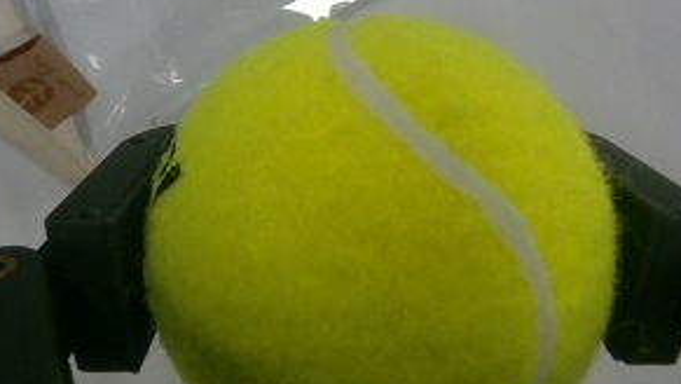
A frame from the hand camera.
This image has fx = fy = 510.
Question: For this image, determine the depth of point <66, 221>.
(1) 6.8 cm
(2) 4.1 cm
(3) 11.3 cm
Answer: 1

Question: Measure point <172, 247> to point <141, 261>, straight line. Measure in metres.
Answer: 0.010 m

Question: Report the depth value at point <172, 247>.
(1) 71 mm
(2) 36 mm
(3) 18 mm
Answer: 1

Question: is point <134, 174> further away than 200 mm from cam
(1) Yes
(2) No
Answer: 2

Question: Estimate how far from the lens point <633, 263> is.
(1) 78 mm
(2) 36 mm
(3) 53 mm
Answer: 1

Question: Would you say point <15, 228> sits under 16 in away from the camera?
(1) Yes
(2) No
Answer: 1

